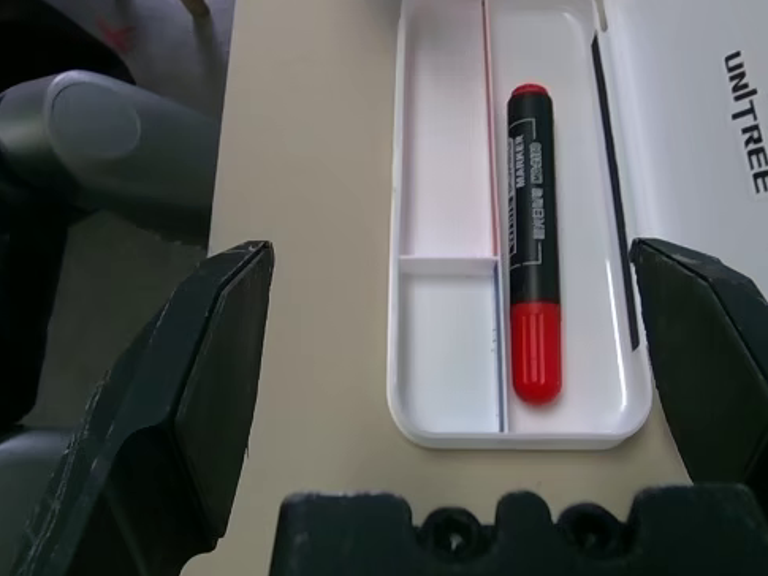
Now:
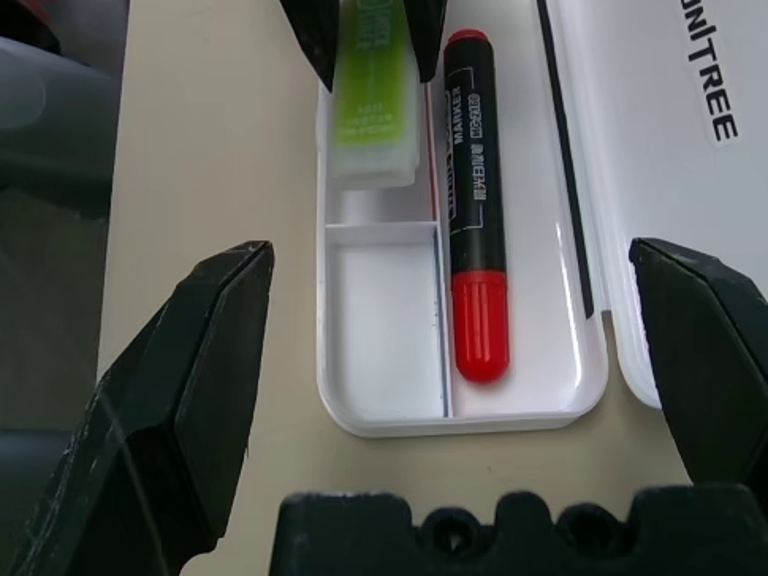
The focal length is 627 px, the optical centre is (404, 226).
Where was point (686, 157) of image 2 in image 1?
[728, 207]
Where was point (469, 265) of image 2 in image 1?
[527, 297]
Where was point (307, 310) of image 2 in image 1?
[380, 332]
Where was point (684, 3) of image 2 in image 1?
[729, 67]
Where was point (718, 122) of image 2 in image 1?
[757, 176]
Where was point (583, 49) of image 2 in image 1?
[635, 105]
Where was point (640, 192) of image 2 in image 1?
[685, 237]
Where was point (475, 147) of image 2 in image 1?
[536, 191]
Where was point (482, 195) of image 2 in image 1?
[541, 234]
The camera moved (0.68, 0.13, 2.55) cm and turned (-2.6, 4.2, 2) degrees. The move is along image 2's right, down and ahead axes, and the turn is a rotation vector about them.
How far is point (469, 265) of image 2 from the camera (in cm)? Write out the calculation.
Same point in image 1: (527, 297)
Lens distortion: small
With the camera's turn undone = (527, 297) rotated by (2.6, -4.2, -2) degrees = (481, 264)
Disparity in x = 481 - 469 = 12 px
Pixels from centre = 481 - 404 = 77 px
Depth = (focal length * move right - pixels from centre * move ahead) / disparity = (627 * 0.68 - 77 * 2.55) / 12 = (426.36 - 196.35) / 12 = 230.01 / 12 = 19.2 cm
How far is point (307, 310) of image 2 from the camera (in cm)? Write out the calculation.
Same point in image 1: (380, 332)
Lens distortion: small
With the camera's turn undone = (380, 332) rotated by (2.6, -4.2, -2) degrees = (337, 305)
Disparity in x = 337 - 307 = 30 px
Pixels from centre = 337 - 404 = -67 px
Depth = (focal length * move right - pixels from centre * move ahead) / disparity = (627 * 0.68 - (-67) * 2.55) / 30 = (426.36 - (-170.85)) / 30 = 597.21 / 30 = 19.9 cm
